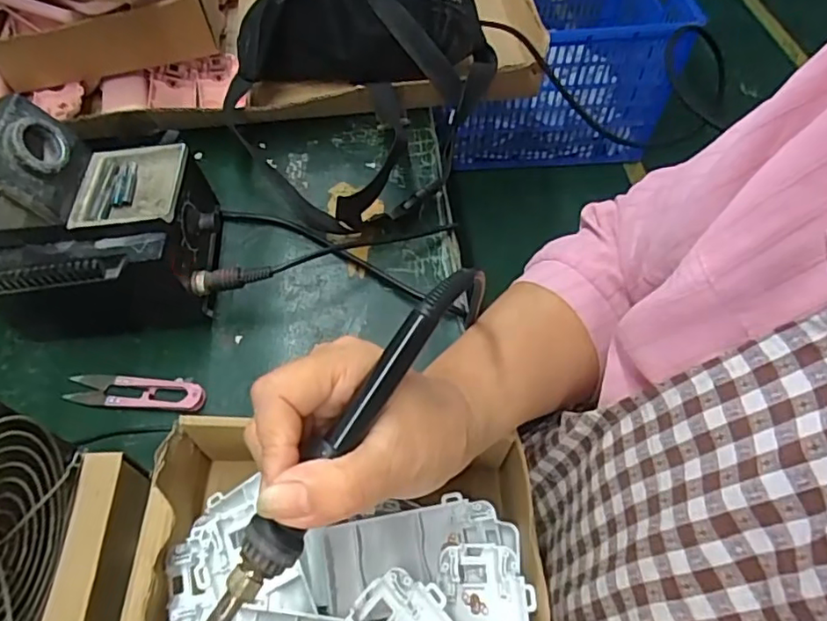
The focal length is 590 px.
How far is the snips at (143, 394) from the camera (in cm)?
42.1
